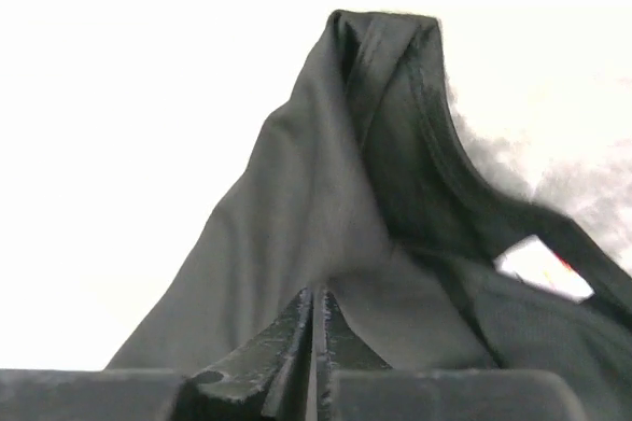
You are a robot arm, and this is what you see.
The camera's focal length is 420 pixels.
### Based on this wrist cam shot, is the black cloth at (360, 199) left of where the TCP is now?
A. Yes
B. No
B

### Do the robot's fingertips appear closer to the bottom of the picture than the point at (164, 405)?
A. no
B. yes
A

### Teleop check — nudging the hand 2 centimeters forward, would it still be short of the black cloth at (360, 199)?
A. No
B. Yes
B

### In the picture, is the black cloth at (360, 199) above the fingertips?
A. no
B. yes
B

